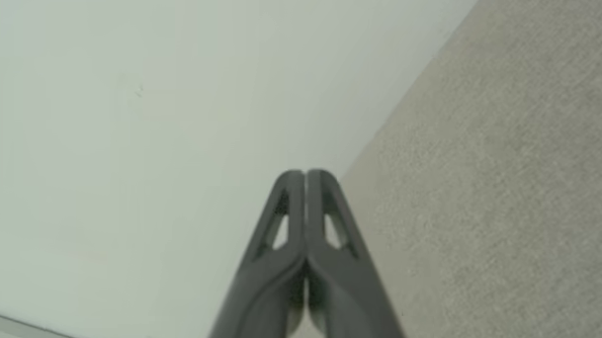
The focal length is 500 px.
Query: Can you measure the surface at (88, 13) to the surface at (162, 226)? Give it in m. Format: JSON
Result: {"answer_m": 0.373}
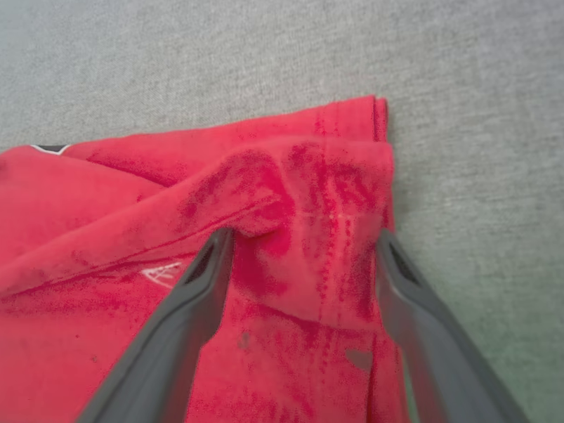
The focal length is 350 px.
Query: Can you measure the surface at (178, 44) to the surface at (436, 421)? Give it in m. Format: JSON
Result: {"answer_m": 0.184}
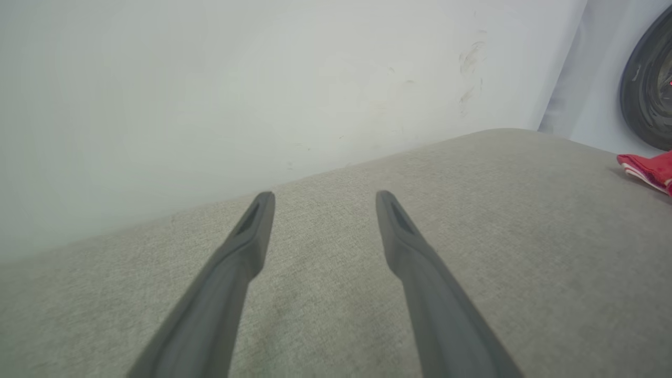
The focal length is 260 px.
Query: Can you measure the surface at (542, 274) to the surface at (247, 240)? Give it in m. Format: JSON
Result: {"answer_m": 0.197}
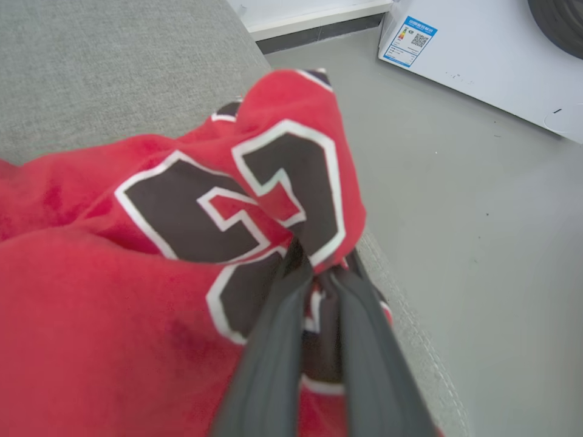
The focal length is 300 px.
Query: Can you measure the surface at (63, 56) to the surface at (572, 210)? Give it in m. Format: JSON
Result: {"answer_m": 0.884}
